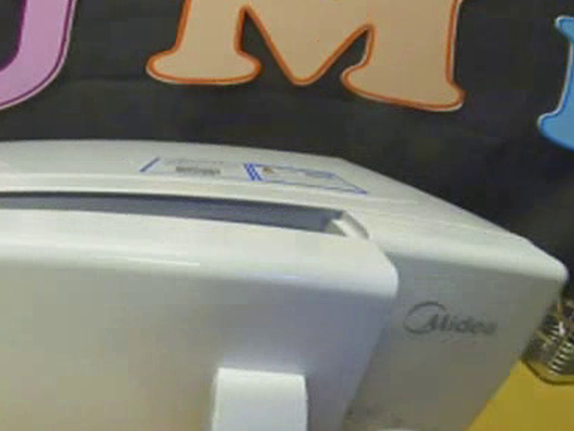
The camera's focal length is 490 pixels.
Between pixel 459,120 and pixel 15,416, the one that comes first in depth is pixel 15,416.
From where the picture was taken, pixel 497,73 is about 0.58 metres away.
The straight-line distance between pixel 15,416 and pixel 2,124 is 0.54 metres.
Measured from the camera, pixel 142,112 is 0.55 metres away.
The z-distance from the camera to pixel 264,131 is 0.58 metres.
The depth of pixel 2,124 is 0.53 metres.
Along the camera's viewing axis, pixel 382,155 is 0.61 metres out.
